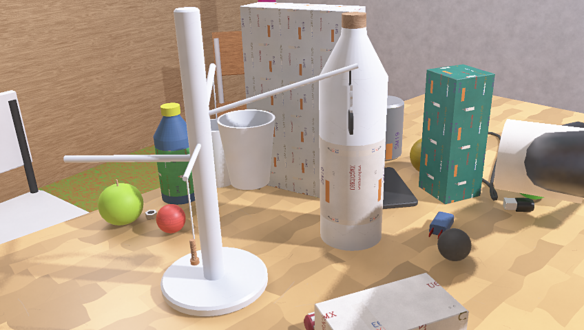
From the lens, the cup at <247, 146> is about 0.733m away.
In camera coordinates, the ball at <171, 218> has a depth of 0.773m.
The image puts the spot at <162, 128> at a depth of 0.843m.
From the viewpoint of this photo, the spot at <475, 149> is 0.835m away.
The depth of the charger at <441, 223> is 0.765m.
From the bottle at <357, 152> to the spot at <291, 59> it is 0.217m.
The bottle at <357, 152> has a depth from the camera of 0.680m.
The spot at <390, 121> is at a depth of 0.984m.
